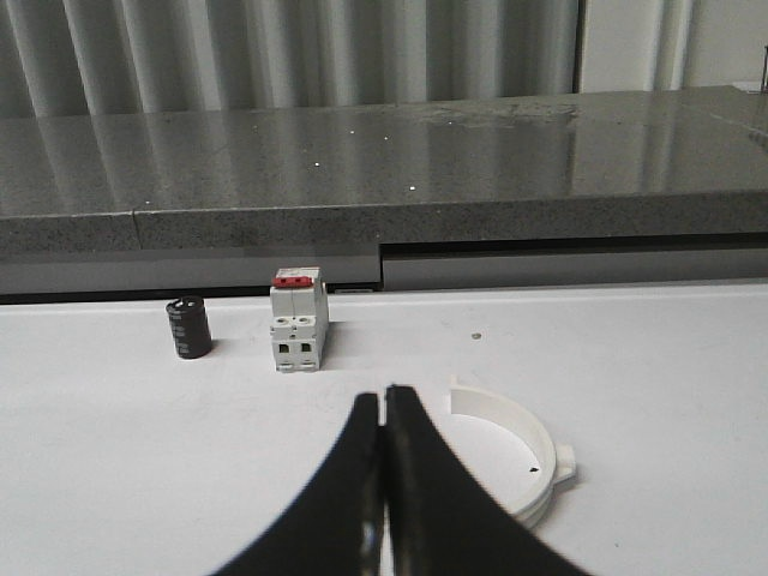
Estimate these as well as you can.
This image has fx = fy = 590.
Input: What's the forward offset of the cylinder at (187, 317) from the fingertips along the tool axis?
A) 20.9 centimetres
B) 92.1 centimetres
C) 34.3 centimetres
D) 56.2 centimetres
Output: C) 34.3 centimetres
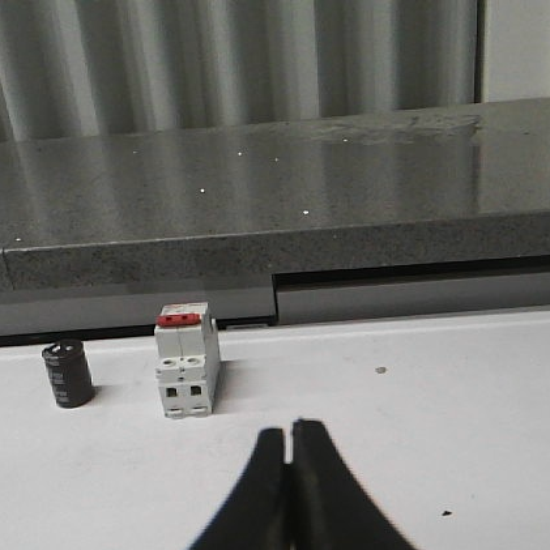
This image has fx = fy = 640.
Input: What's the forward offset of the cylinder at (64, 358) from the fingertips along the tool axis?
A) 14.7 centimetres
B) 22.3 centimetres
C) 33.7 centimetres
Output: C) 33.7 centimetres
